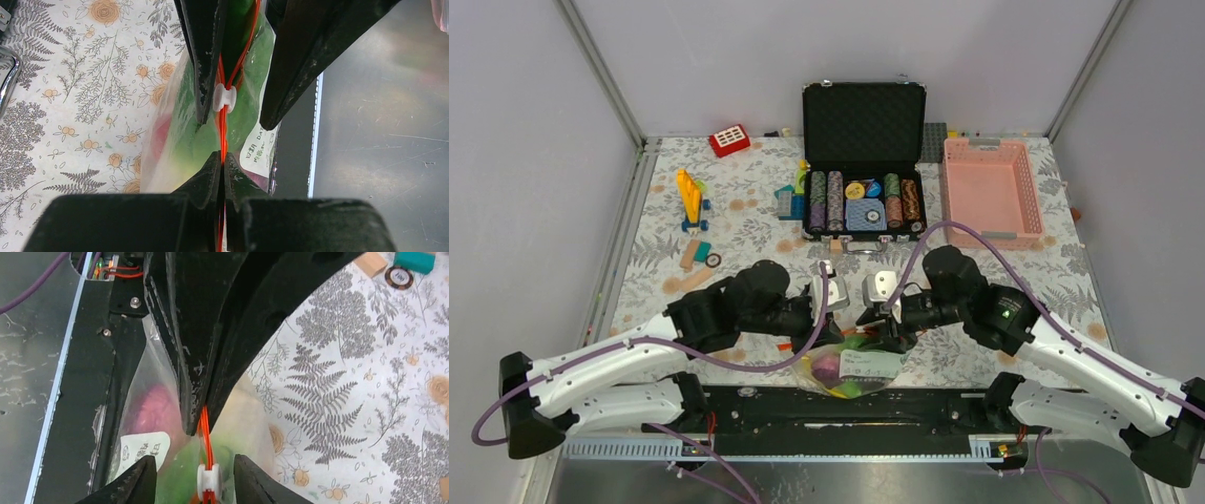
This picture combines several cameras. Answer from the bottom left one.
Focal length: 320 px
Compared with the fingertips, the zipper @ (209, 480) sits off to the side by 0.6 centimetres right.
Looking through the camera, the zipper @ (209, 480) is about 13.7 centimetres away.
